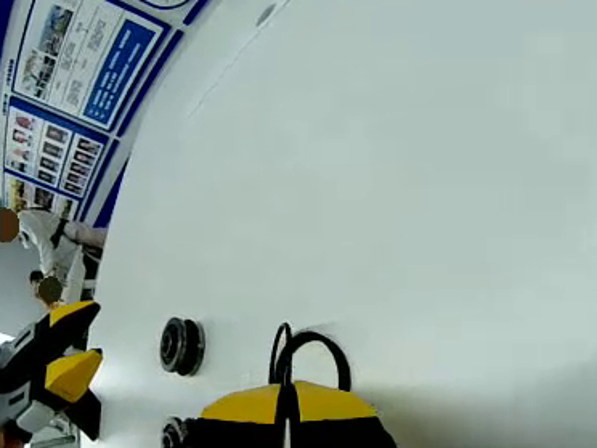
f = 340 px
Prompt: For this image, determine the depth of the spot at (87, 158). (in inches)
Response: around 104.2 in

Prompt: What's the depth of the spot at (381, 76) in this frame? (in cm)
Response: around 17.2 cm

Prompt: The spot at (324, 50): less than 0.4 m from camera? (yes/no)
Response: yes

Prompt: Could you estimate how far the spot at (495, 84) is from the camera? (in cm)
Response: around 11.4 cm

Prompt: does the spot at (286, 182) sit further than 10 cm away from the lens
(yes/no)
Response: yes

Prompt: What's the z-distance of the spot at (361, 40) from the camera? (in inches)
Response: around 7.8 in

